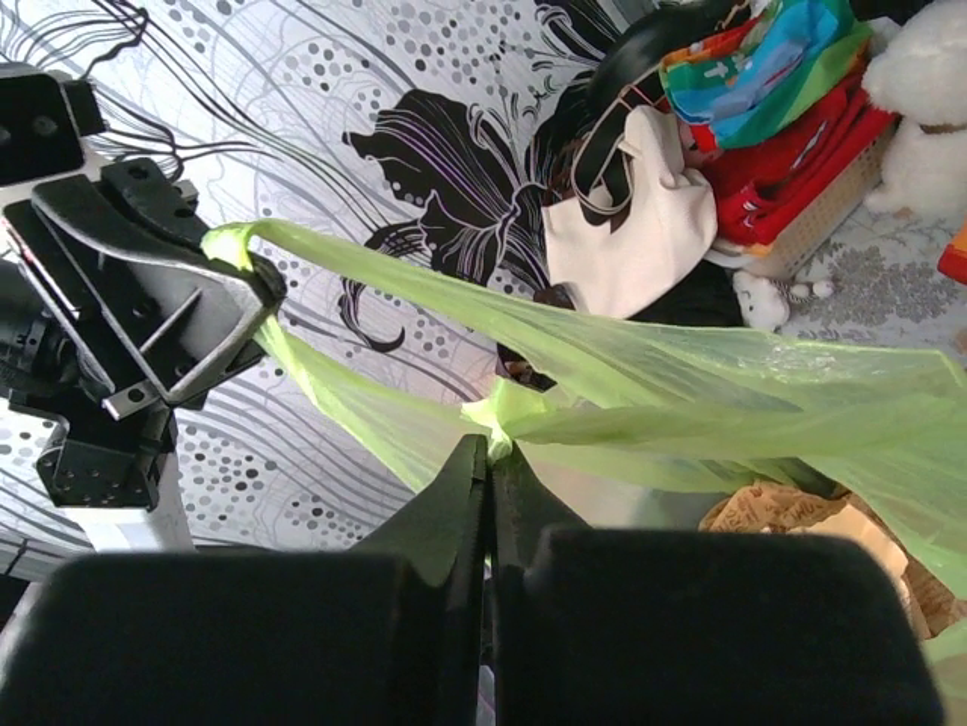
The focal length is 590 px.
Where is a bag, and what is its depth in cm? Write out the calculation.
Location: (615, 271)
Opposite edges: (569, 293), (684, 165)
Span in the image = √((684 - 569)² + (293 - 165)²) = 172 px
Real span ≈ 23.4 cm
Distance from the camera = focal length × real span / span in the image = 590 × 23.4 / 172 = 80.3 cm
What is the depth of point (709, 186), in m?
0.663
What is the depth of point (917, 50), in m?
0.494
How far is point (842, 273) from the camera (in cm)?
67.3
